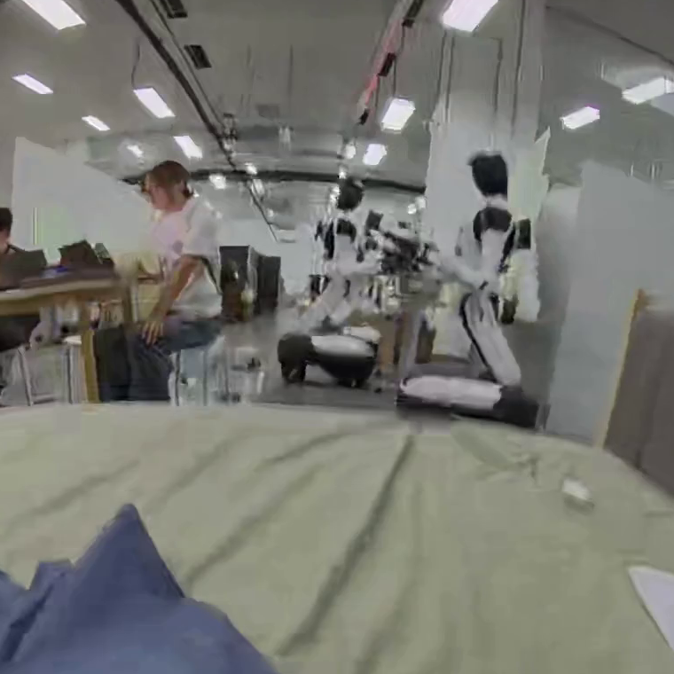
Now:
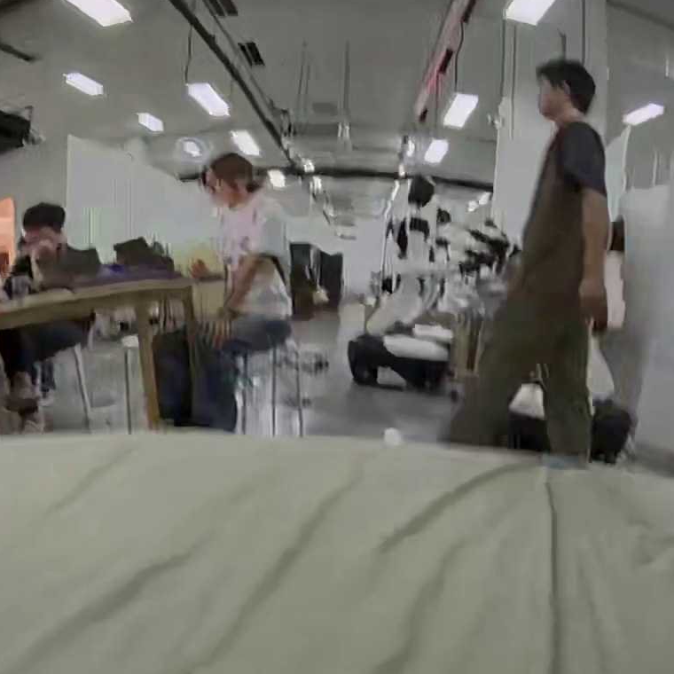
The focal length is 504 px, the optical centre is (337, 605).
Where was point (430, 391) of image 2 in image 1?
[356, 388]
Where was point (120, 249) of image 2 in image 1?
[64, 251]
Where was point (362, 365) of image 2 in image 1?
[291, 364]
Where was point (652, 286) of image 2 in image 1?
[564, 281]
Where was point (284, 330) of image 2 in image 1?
[213, 328]
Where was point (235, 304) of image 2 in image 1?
[169, 303]
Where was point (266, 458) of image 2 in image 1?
[181, 417]
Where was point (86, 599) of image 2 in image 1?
[45, 498]
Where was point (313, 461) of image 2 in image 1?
[219, 418]
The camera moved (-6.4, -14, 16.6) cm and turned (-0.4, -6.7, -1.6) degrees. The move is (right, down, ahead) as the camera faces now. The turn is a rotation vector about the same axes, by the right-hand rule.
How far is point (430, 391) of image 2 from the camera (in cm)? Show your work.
In image 1: (356, 388)
Lens distortion: too large to triangulate
Depth by eye ≈ 322.9 cm
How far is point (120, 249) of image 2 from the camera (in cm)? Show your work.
In image 1: (64, 251)
Lens distortion: too large to triangulate
Depth by eye ≈ 143.6 cm
